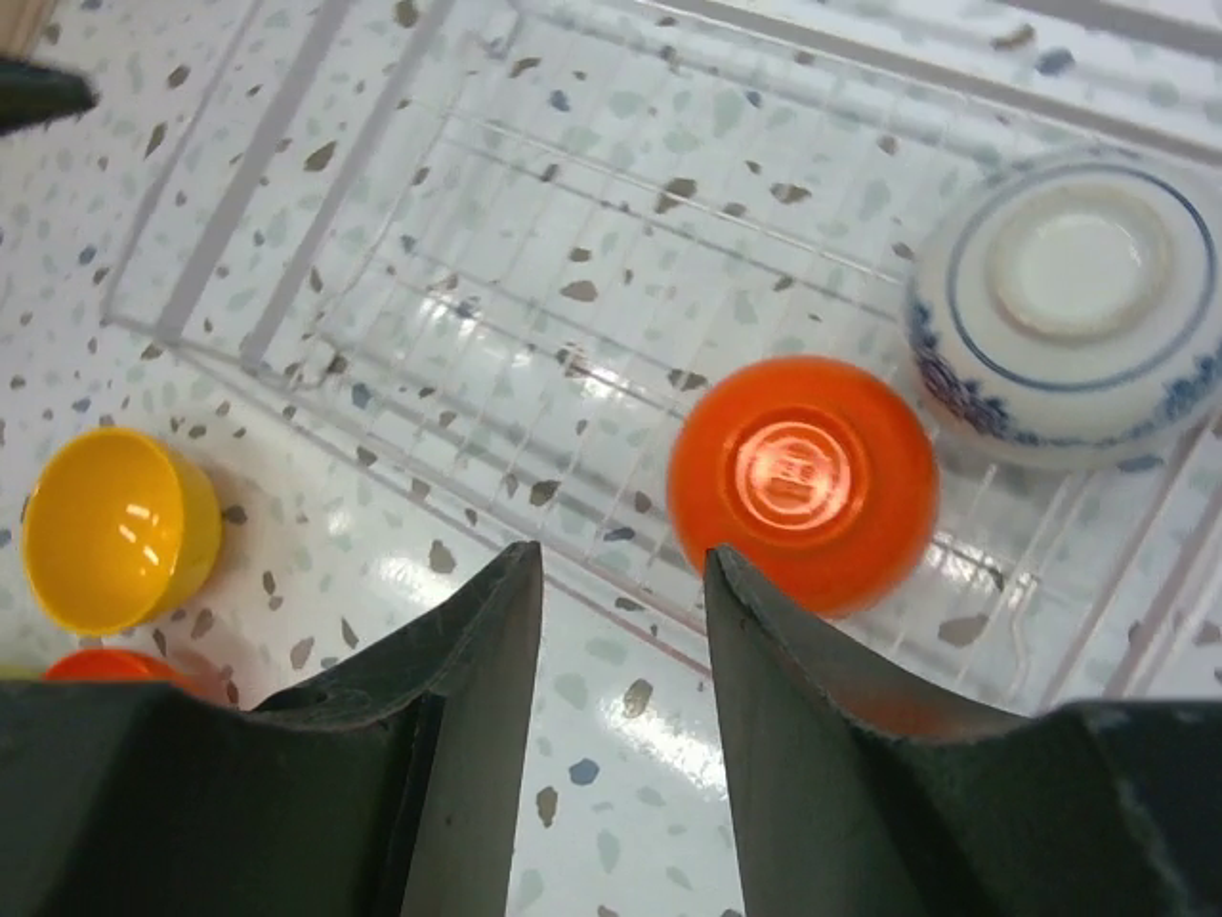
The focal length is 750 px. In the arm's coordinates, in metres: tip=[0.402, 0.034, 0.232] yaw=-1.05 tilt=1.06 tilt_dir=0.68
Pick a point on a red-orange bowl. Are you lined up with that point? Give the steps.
Red-orange bowl: pixel (800, 478)
Where the gripper would land, going straight down: (750, 580)
Gap right in the picture: about 0.030 m
Gap up in the picture: about 0.034 m
Picture right, in the arm's axes = (cos(yaw), sin(yaw)) = (cos(-1.05), sin(-1.05)) = (0.498, -0.867)
Picture up, in the arm's axes = (-sin(yaw), cos(yaw)) = (0.867, 0.498)
Move = gap right * picture right + gap up * picture up = 0.030 * (0.498, -0.867) + 0.034 * (0.867, 0.498) = (0.044, -0.009) m
Goal = tip + move = (0.402, 0.034) + (0.044, -0.009) = (0.446, 0.025) m
Distance to move = sqrt(0.044^2 + (-0.009)^2) = 0.045 m
Lined up (within 0.02 m)? 0.045 >= 0.02, so no
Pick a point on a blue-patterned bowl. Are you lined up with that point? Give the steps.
Blue-patterned bowl: pixel (1064, 306)
Where the gripper would land, going straight down: (750, 580)
Gap right in the picture: about 0.114 m
Gap up in the picture: about 0.083 m
Picture right, in the arm's axes = (cos(yaw), sin(yaw)) = (cos(-1.05), sin(-1.05)) = (0.498, -0.867)
Picture up, in the arm's axes = (-sin(yaw), cos(yaw)) = (0.867, 0.498)
Move = gap right * picture right + gap up * picture up = 0.114 * (0.498, -0.867) + 0.083 * (0.867, 0.498) = (0.129, -0.058) m
Goal = tip + move = (0.402, 0.034) + (0.129, -0.058) = (0.531, -0.024) m
Distance to move = sqrt(0.129^2 + (-0.058)^2) = 0.141 m
Lined up (within 0.02 m)? 0.141 >= 0.02, so no
